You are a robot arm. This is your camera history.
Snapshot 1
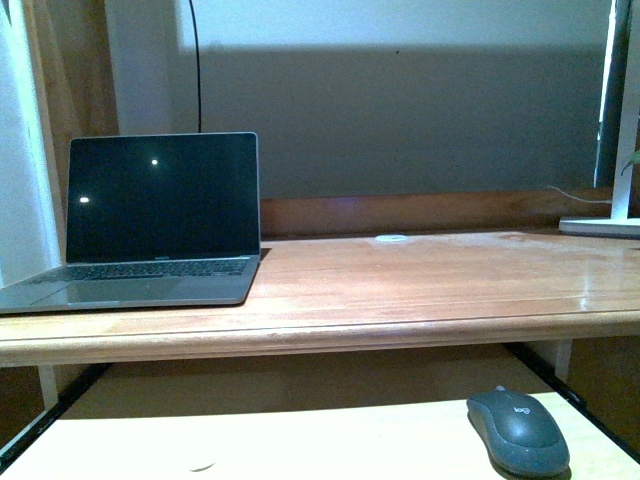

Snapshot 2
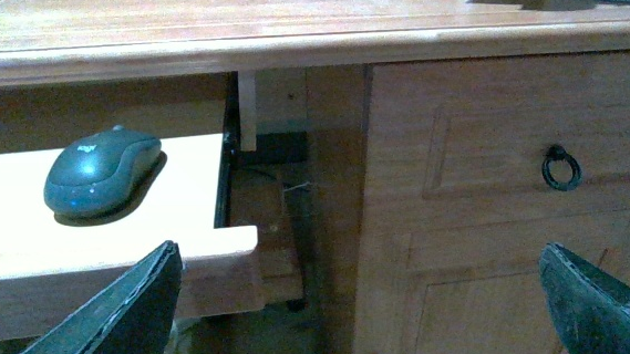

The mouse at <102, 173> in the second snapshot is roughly 2.0 in across.
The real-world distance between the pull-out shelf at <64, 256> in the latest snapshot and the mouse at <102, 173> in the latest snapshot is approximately 2.6 in.
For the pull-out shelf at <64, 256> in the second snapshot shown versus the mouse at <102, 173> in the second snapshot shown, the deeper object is the mouse.
